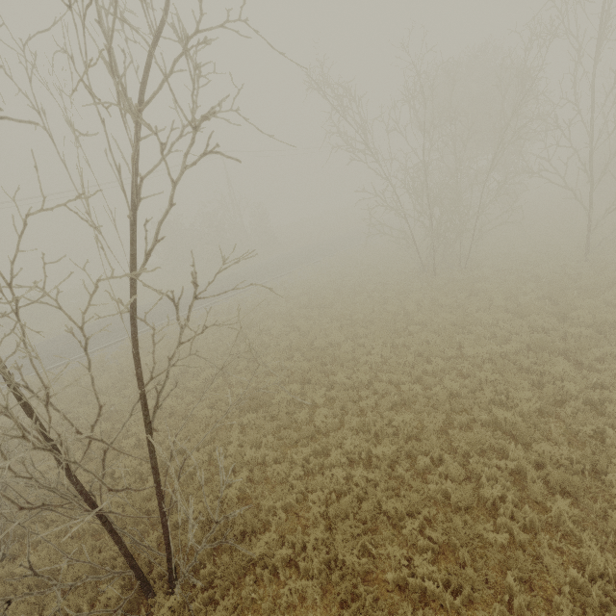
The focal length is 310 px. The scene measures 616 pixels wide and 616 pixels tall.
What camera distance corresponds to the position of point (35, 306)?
98.0 ft

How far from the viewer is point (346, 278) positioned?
70.0 ft

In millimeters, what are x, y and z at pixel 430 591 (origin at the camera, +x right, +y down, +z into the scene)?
(2149, 4965, 5395)

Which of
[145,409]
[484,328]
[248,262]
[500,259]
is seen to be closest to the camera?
[145,409]

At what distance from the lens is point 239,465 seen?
8.71 meters

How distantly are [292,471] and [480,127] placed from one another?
89.5 ft

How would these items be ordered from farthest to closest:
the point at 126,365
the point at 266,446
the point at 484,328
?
the point at 126,365 > the point at 484,328 > the point at 266,446

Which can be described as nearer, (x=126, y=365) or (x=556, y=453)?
(x=556, y=453)

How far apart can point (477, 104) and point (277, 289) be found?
67.1 ft

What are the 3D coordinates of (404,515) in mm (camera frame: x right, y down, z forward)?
(2067, 4433, 6582)

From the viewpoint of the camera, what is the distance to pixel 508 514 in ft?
20.2

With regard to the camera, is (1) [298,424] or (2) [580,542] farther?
(1) [298,424]

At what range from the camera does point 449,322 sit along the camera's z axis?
514 inches

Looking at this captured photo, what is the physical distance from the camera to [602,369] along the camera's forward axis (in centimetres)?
925

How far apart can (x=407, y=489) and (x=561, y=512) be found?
9.29 ft

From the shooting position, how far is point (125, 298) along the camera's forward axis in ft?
98.4

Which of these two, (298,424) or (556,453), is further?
(298,424)

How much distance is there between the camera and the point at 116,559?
22.8 feet

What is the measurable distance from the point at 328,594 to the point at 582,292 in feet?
50.6

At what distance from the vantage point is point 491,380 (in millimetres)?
10062

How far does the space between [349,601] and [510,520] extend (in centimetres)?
360
